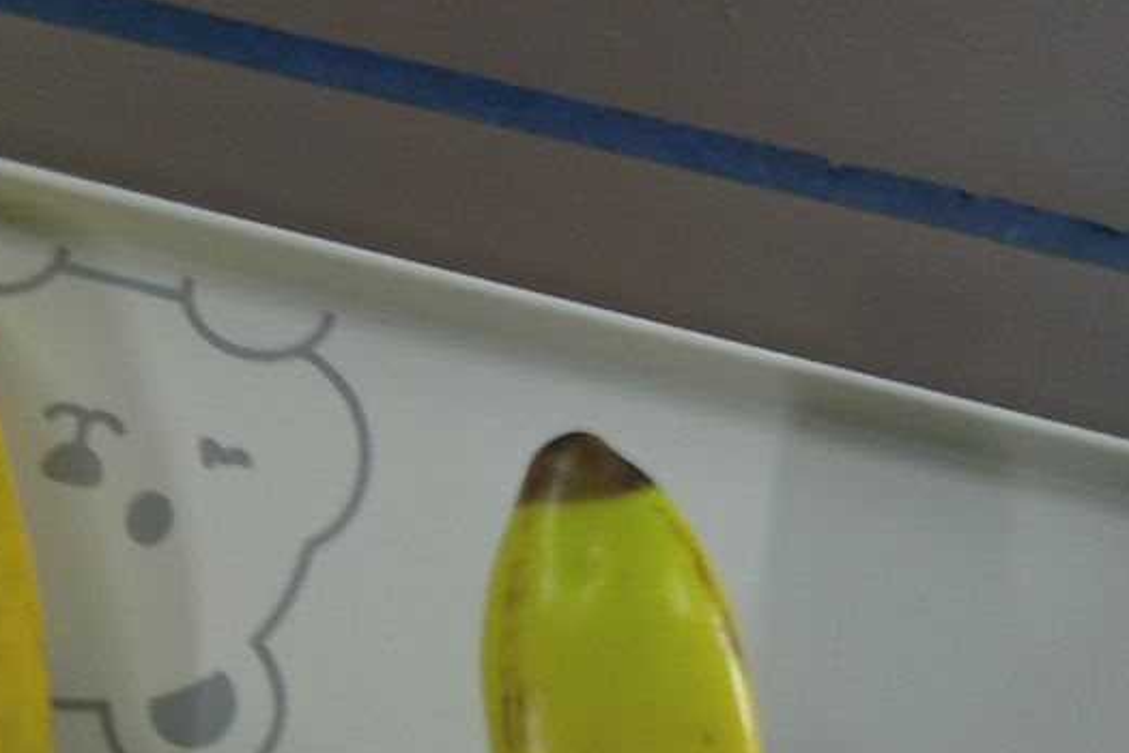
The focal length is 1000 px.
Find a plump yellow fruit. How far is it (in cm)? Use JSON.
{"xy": [622, 715], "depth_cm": 12.3}
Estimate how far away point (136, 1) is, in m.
0.213
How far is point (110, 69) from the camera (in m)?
0.211
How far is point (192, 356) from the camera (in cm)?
20.4
